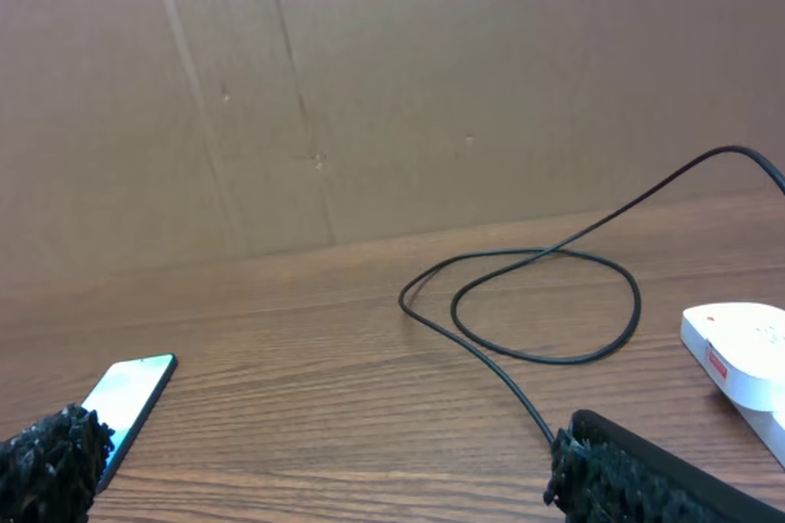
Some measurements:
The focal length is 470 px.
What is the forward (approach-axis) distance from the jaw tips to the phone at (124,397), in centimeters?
26.2 cm
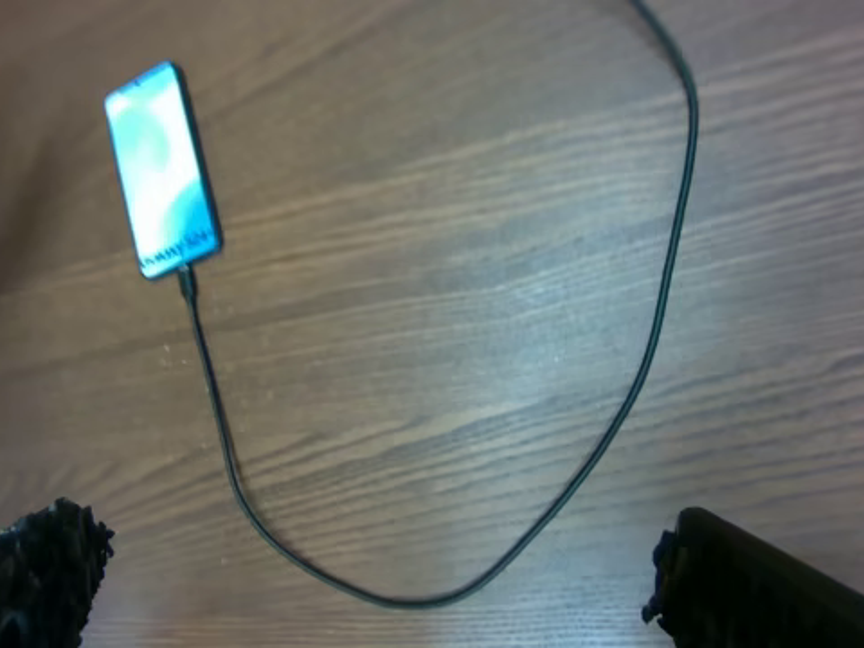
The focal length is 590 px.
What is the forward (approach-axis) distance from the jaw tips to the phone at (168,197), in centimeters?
36.7 cm
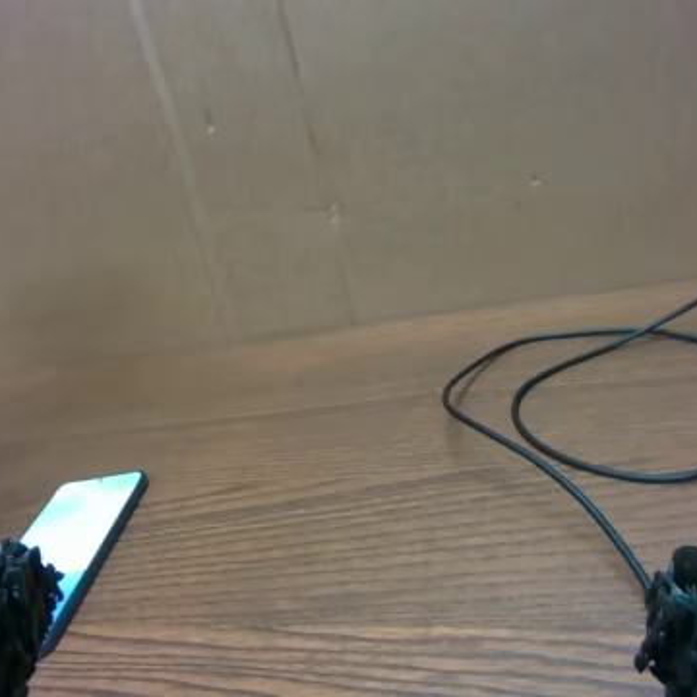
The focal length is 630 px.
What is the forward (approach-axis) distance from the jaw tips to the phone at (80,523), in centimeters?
26.9 cm
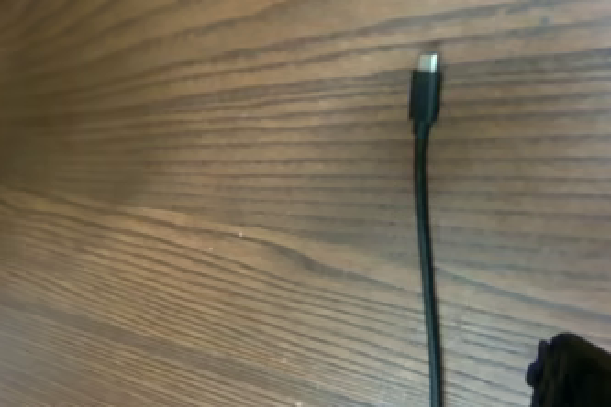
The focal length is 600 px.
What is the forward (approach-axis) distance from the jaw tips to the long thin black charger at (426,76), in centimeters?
15.6 cm
